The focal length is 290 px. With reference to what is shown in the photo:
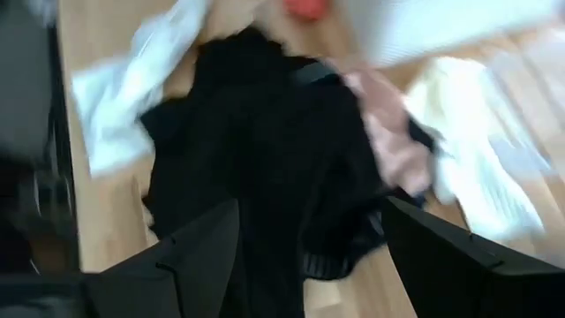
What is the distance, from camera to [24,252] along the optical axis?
0.372 metres

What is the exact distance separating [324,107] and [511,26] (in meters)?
0.269

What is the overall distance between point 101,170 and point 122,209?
0.215 ft

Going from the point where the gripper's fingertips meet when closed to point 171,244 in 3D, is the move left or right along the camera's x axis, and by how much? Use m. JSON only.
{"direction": "left", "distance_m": 0.038}

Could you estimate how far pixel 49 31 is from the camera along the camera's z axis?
460 millimetres

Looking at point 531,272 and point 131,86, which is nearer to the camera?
point 531,272

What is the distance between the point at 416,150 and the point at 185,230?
1.039ft

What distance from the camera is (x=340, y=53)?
389 millimetres

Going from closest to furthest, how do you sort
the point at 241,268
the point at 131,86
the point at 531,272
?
1. the point at 531,272
2. the point at 241,268
3. the point at 131,86

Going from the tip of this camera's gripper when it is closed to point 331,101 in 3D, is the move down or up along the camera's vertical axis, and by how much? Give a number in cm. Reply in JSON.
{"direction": "up", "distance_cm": 8.5}

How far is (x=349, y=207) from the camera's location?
27.5 cm

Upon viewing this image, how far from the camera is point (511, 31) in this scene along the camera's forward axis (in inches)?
14.36

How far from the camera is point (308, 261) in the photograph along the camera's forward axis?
0.937ft

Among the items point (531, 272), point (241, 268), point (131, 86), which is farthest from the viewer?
point (131, 86)

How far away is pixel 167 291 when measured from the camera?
0.175ft

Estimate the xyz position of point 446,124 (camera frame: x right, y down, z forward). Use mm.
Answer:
(197, -44, 350)

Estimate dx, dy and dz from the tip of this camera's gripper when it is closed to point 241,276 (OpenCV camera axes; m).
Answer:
(-0.054, 0.093, 0.162)

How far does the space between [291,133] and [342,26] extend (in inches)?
7.75

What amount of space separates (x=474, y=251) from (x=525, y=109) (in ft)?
1.248

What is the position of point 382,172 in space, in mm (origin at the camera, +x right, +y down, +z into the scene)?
(99, 14, 294)

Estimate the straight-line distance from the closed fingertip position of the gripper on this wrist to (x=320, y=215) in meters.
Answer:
0.172

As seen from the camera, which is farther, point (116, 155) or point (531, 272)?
point (116, 155)

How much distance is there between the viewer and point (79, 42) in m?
0.448

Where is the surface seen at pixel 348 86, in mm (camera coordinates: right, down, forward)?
(74, -89, 344)

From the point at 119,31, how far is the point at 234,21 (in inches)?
7.34

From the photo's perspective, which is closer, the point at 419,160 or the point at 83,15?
the point at 419,160

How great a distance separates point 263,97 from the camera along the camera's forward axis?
0.352 m
